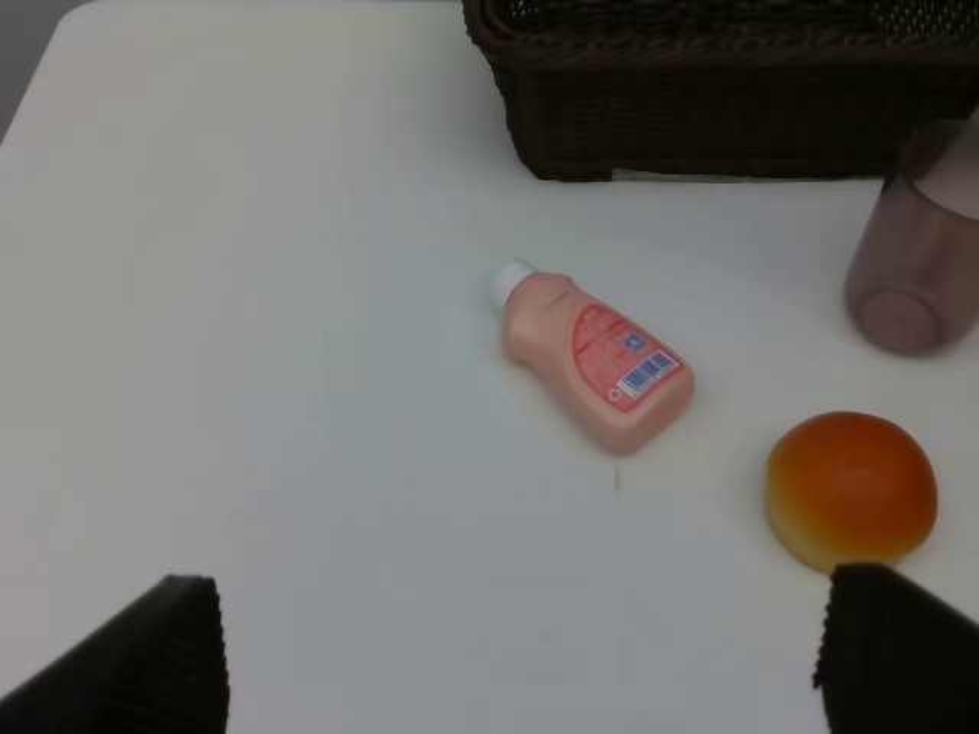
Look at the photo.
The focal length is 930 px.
Input: Should I advise someone starting from the bun seen at column 851, row 480 to search to the right in the image for the pink bottle seen at column 606, row 367?
Output: No.
Input: Swinging the camera left or right would put the dark brown basket seen at column 715, row 87 closer to the centre of view. Which is it?
Output: Right.
Input: In top-left-origin pixel coordinates, would checking whether the y of the bun seen at column 851, row 480 exceeds the y of the pink bottle seen at column 606, row 367 return true?
Output: Yes.
Input: If a zoomed-in crop is centered on the bun seen at column 851, row 480 and I want it on the pink bottle seen at column 606, row 367 instead, which way do I slide the crop, right or left?
Output: Left.
